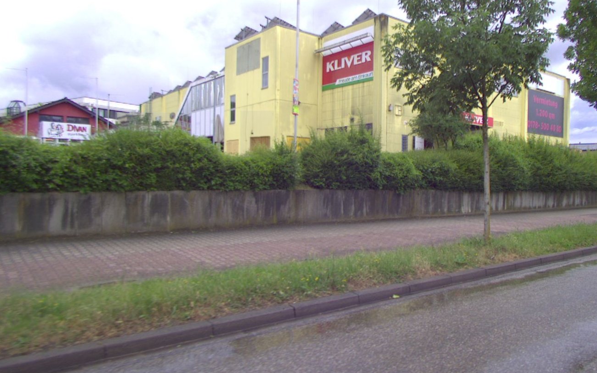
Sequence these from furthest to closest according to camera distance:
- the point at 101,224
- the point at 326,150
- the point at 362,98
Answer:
the point at 362,98, the point at 326,150, the point at 101,224

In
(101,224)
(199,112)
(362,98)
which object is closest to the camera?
(101,224)

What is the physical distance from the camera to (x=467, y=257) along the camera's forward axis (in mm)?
7924

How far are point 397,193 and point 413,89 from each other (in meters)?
6.71

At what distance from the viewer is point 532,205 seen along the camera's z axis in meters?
21.3

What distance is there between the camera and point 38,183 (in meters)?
9.74

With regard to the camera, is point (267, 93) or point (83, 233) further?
point (267, 93)

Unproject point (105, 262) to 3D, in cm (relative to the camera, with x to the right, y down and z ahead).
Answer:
(-306, 116, 761)

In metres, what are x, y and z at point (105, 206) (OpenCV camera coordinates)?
(-4.23, 0.43, 10.47)

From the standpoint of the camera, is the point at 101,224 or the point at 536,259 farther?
the point at 101,224

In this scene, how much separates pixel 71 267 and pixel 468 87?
8520mm

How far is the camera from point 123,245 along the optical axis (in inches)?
360

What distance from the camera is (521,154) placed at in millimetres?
19682

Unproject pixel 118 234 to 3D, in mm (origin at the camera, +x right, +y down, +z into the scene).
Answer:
(-3900, 1023, 10394)

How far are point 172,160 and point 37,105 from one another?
45573mm

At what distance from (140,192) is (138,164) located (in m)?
0.64

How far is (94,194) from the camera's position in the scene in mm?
10355

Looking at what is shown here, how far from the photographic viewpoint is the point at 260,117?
33.9 m

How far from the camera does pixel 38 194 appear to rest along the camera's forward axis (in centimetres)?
977

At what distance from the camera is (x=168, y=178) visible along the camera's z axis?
11.2 m

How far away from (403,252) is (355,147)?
268 inches

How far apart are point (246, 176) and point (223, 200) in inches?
33.5

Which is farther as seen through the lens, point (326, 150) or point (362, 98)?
point (362, 98)
